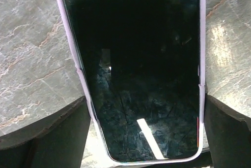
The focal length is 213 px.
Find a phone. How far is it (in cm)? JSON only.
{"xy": [134, 54], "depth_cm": 12.5}
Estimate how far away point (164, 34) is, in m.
0.119
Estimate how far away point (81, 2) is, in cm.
11.3
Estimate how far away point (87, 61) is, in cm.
12.8
